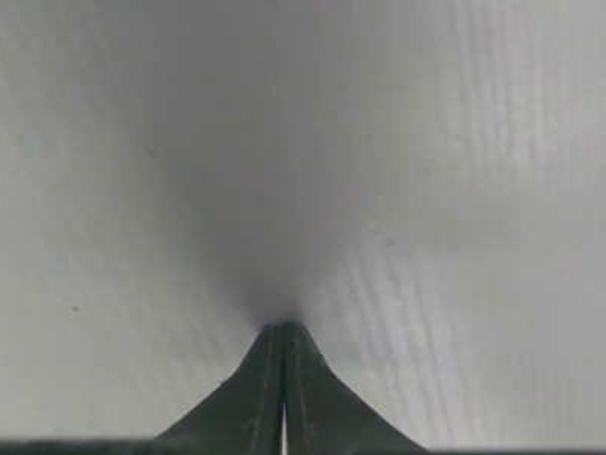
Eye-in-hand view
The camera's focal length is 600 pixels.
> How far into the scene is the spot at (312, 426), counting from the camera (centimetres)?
8.2 centimetres
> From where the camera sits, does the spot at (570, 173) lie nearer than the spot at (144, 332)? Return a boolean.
True
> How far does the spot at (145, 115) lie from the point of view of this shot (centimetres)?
11.7 centimetres
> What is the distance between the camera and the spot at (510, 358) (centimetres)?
15.0 centimetres
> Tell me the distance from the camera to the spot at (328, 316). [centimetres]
14.5 centimetres
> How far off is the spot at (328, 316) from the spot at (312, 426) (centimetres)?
6.3 centimetres
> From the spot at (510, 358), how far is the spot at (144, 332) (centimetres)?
9.4 centimetres
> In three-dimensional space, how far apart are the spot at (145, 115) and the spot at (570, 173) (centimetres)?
8.5 centimetres
